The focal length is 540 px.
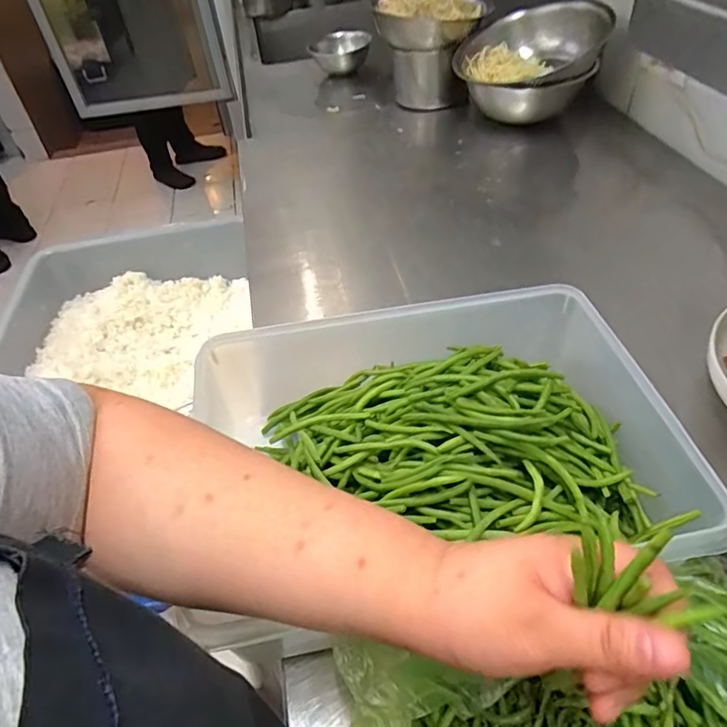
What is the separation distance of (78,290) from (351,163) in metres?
0.557

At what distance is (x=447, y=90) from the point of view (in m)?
1.054

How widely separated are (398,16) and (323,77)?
0.307 m

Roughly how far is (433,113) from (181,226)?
545 millimetres

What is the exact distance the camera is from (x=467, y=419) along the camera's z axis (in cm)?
40.6

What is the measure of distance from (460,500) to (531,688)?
4.73 inches

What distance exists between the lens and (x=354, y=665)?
313 mm

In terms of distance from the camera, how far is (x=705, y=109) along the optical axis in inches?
30.68

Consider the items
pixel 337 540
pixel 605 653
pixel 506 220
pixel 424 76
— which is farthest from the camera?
pixel 424 76

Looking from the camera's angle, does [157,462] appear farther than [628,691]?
Yes

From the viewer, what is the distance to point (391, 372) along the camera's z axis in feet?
1.653

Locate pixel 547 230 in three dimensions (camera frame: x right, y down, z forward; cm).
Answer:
(26.7, -19.3, 79.2)

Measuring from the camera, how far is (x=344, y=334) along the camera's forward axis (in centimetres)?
51.1

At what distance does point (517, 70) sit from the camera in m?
0.943

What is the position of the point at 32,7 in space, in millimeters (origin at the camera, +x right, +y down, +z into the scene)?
(-1026, -1107, 1691)

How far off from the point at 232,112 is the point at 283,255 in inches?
82.61

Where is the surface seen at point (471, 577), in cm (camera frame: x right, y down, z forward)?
(5.0, 9.9, 25.1)

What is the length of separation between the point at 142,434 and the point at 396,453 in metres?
0.187

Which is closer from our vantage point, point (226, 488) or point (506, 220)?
point (226, 488)

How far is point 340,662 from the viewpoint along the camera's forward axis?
0.311 meters

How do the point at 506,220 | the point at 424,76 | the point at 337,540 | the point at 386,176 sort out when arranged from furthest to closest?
the point at 424,76 > the point at 386,176 > the point at 506,220 > the point at 337,540

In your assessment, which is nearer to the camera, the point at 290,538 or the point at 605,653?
the point at 605,653

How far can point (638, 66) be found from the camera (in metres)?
0.888
